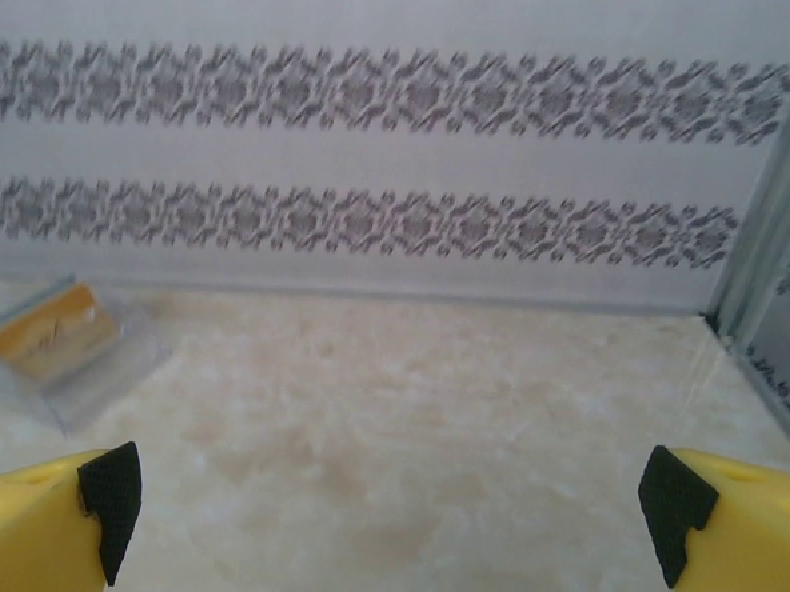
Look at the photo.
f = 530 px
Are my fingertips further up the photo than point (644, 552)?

yes

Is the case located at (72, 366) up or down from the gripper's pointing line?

down

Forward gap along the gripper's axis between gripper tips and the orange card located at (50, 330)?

11.2 inches

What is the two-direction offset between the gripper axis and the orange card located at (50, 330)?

left: 10.5 inches, down: 5.7 inches

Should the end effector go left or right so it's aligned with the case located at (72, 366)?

left

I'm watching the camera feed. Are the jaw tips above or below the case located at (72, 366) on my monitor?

below

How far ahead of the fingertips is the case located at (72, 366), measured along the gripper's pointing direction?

11.2 inches

